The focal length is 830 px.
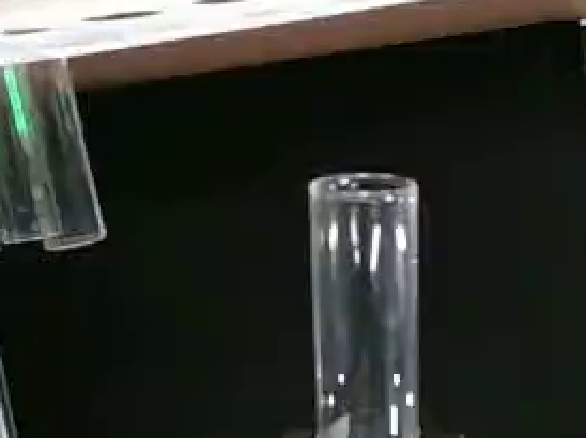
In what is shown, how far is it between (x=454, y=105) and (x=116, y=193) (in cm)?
59.5

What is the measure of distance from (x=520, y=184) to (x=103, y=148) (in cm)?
71.2

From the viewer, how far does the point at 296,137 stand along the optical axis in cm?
141.6

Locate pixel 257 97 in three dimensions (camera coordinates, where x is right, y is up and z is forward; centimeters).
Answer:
(-5.6, 20.6, 142.2)

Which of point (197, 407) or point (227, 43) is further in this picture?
point (197, 407)

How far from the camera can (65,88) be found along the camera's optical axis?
249 millimetres

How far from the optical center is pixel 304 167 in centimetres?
141.8

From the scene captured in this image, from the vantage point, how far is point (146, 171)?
57.70 inches

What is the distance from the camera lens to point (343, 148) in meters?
1.404

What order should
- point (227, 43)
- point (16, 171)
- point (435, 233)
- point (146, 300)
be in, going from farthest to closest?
point (146, 300)
point (435, 233)
point (227, 43)
point (16, 171)

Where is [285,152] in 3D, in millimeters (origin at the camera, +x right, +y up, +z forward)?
(-10, 112, 1422)

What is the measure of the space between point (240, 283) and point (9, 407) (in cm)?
47.2

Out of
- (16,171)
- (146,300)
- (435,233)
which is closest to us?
(16,171)

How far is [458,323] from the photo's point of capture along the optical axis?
1402 mm

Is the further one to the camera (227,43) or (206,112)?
(206,112)

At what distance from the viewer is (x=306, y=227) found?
4.684 feet

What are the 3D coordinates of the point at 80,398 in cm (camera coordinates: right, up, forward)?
(-36.7, -31.5, 152.9)

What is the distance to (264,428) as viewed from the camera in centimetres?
147.9

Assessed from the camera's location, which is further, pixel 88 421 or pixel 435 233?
pixel 88 421

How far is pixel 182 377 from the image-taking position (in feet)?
4.893

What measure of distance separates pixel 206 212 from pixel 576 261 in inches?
25.02

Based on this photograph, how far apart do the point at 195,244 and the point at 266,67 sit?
1.068 feet

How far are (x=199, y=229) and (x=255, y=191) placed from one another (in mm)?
117
